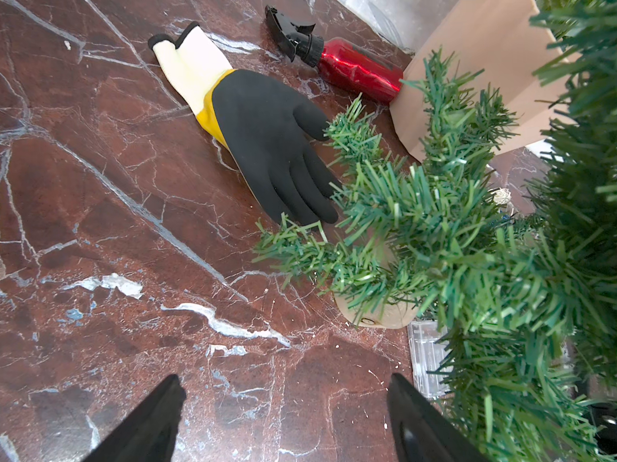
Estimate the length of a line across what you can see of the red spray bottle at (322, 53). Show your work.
Actual size ≈ 19.0 cm
Edge pixels: (268, 26), (398, 91)
Apparent size = √((398 − 268)² + (91 − 26)²) = 145 px
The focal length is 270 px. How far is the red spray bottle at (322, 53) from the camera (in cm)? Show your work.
Depth = focal length × actual size / apparent size = 270 × 19.0 / 145 = 35.4 cm
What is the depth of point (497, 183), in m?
0.484
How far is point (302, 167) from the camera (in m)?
0.288
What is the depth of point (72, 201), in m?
0.222
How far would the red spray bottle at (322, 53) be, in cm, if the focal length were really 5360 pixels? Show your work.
Depth = focal length × actual size / apparent size = 5360 × 19.0 / 145 = 702.3 cm
